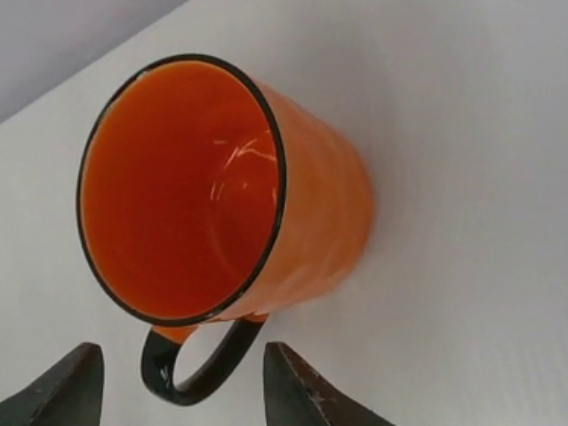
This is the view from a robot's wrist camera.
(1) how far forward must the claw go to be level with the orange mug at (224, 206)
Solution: Around 11.3 centimetres forward.
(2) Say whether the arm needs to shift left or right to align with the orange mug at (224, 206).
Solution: Looks like right.
